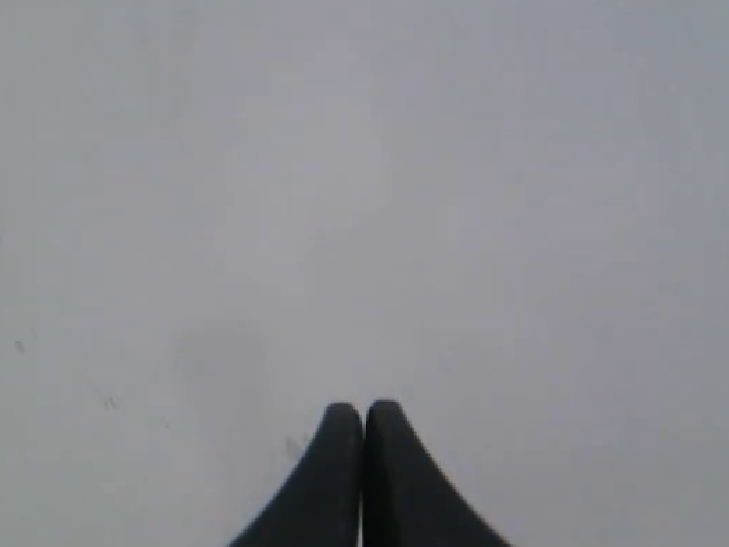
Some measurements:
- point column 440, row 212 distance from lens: 31.7 cm
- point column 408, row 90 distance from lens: 32.6 cm
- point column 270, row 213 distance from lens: 32.3 cm
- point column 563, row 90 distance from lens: 32.0 cm
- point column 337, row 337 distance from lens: 31.5 cm
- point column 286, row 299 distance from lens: 31.9 cm
